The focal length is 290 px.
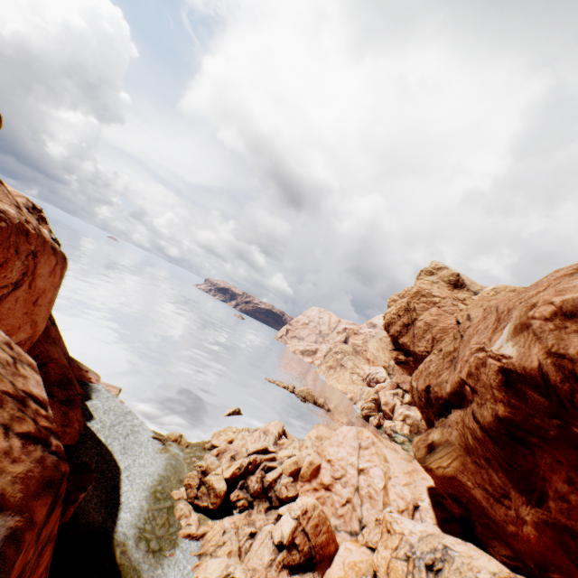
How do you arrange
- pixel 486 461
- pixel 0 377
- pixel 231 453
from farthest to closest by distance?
pixel 231 453 → pixel 486 461 → pixel 0 377

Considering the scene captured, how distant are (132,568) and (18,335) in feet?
49.4

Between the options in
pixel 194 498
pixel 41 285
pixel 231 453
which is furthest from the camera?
pixel 231 453

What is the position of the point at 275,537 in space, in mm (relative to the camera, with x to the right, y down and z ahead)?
(-897, 15941, 18516)

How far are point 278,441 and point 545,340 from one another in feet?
82.3

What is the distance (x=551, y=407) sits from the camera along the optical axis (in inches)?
458

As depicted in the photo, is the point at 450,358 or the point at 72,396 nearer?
the point at 450,358

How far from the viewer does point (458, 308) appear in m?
48.8

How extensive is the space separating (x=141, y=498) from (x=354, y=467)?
52.7 feet

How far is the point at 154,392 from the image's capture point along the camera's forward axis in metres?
37.9

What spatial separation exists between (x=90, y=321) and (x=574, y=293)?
6147cm

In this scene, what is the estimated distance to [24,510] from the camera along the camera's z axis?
289 cm

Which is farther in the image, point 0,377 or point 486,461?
point 486,461

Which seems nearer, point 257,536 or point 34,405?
point 34,405

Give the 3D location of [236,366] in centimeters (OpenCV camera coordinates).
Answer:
(-1257, 1837, 6875)

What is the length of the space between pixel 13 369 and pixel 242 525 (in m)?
23.0

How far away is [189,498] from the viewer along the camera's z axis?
71.4 feet

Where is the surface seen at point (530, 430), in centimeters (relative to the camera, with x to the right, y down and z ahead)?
(1021, 597, 1221)

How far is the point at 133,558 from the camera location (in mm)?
15844

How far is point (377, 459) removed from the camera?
2334cm

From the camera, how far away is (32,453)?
11.1ft

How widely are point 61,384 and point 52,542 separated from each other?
23.6 m

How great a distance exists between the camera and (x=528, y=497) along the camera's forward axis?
12.7 meters
